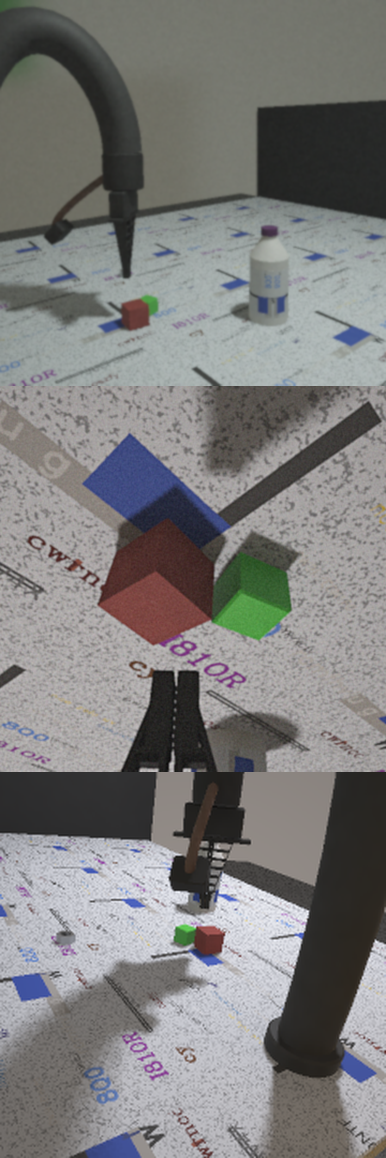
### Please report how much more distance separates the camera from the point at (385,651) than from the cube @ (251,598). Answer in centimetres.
Around 6.6 cm

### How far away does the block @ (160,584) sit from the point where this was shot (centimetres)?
Around 16.0 cm

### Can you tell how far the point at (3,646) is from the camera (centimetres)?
Around 27.2 cm

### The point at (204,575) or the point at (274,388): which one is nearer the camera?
The point at (274,388)

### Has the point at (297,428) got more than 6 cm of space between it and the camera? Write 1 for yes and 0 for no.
1

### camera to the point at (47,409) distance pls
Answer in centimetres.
Around 15.0 cm

